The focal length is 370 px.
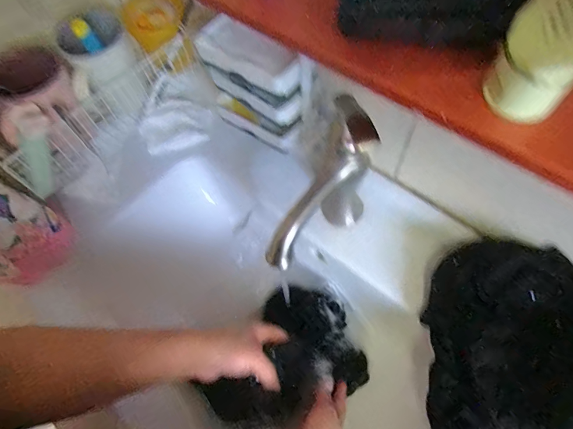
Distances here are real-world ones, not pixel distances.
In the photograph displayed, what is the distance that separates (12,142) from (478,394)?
55.7 cm

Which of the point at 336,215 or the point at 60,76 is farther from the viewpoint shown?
the point at 336,215

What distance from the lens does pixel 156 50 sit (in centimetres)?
46.1

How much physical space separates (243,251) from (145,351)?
0.776 feet

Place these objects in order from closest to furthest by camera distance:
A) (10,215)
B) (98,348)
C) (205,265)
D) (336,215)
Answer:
(98,348)
(10,215)
(336,215)
(205,265)

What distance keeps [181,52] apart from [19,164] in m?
0.24

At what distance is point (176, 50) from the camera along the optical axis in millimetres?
480

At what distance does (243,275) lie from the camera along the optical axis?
57.0cm

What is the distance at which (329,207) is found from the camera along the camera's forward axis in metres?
0.51

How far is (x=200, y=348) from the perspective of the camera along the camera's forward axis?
393 mm

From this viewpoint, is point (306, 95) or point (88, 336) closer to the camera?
point (88, 336)

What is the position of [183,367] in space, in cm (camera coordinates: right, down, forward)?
(-10.8, 16.0, 38.9)

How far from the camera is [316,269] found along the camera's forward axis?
51.9 centimetres

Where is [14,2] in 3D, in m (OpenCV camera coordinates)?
(-0.302, -0.236, 0.411)

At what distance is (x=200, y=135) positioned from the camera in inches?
22.61

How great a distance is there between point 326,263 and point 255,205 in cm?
14.9

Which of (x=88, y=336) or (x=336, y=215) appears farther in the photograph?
(x=336, y=215)

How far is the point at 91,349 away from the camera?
34.1 cm

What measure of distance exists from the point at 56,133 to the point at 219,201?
236 millimetres

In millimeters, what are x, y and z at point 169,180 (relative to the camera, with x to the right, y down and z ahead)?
(-178, -52, 566)

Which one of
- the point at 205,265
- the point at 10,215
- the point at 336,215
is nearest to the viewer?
the point at 10,215

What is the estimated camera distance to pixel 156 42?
1.509 feet

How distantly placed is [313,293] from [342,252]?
7.0 centimetres
